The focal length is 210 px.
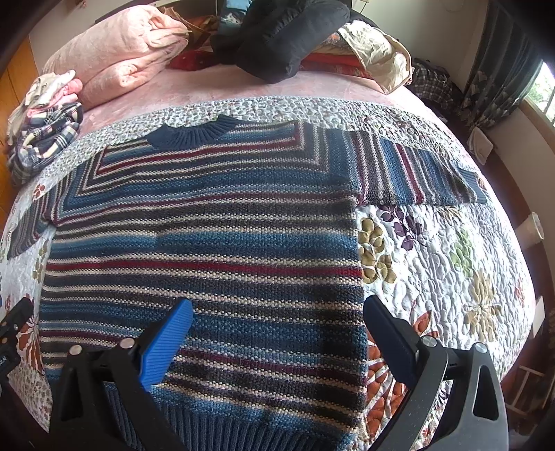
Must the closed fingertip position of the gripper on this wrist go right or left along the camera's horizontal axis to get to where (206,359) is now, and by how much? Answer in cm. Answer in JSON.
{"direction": "left", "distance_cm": 7.5}

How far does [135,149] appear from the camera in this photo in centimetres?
32.6

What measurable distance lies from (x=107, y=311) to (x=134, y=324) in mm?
49

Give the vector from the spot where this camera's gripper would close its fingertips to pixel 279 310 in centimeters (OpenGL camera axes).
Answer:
(0.1, -4.1, -8.2)

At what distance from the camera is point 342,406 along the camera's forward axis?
0.499 feet

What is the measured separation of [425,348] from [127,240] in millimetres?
325

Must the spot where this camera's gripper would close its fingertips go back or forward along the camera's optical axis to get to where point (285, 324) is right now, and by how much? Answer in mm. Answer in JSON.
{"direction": "forward", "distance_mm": 75}

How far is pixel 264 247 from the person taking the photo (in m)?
0.245

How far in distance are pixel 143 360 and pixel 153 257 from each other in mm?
202

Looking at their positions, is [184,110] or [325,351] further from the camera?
[184,110]

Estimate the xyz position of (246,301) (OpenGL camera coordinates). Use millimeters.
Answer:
(-33, -69, -216)

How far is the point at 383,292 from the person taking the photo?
22.7cm

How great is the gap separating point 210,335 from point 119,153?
39.3cm

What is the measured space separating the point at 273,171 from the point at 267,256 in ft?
0.426

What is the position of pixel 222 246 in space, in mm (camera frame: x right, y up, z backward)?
(-66, -12, -245)

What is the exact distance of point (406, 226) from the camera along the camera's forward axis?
0.893 ft

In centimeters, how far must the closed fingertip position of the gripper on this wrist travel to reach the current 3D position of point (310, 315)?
9.5

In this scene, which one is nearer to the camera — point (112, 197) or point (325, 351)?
point (325, 351)

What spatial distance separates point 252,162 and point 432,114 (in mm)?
705

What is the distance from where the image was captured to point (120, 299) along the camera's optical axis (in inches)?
8.02

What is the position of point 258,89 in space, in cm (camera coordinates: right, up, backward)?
(-5.2, 38.3, -46.0)

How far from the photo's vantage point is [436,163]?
1.097 feet

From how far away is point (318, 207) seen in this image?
0.265 m

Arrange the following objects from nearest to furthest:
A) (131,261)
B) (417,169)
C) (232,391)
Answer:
(232,391) < (131,261) < (417,169)

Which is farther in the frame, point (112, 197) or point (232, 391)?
point (112, 197)

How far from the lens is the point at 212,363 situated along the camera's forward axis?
0.600 ft

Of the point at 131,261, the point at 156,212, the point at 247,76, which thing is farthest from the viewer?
the point at 247,76
